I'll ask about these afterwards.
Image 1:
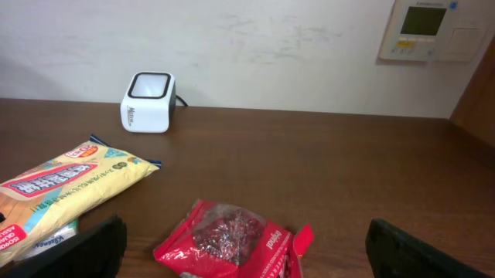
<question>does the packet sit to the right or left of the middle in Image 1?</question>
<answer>left</answer>
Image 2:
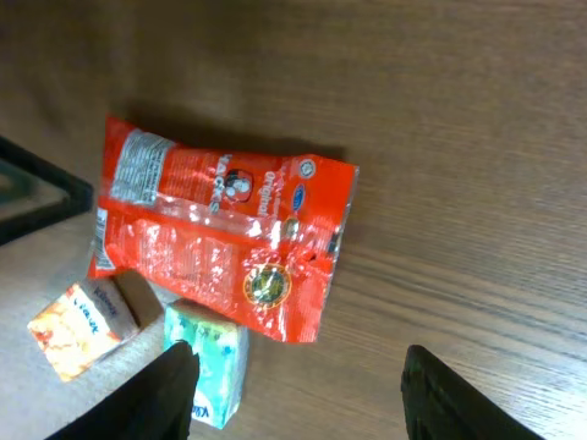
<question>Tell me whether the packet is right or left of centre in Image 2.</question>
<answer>left</answer>
